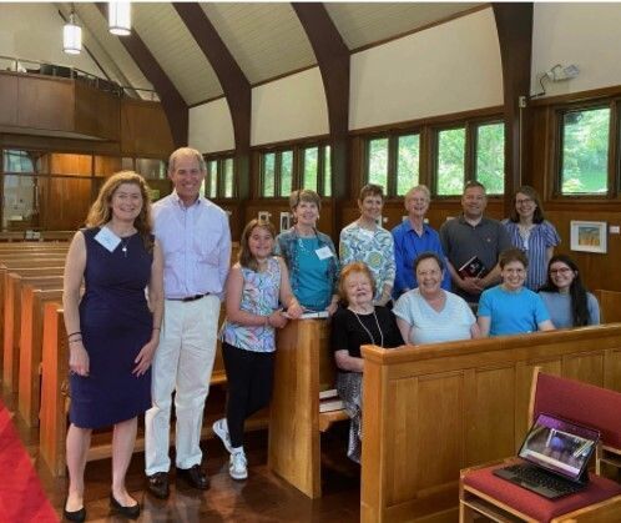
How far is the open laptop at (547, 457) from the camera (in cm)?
224.6
